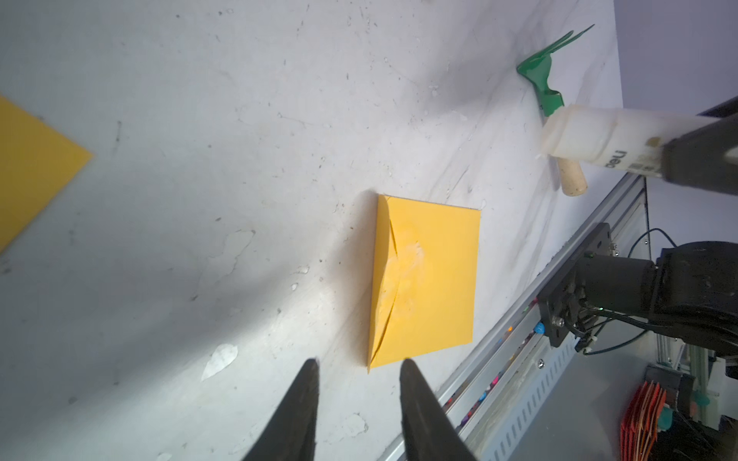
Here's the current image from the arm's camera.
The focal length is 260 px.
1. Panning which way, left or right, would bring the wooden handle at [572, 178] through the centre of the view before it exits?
right
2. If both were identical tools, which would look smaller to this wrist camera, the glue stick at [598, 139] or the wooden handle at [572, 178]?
the wooden handle
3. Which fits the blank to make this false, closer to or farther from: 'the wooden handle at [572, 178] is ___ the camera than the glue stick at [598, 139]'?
closer to
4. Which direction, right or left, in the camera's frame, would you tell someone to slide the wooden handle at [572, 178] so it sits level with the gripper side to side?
left
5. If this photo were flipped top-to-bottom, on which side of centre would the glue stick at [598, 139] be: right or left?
right
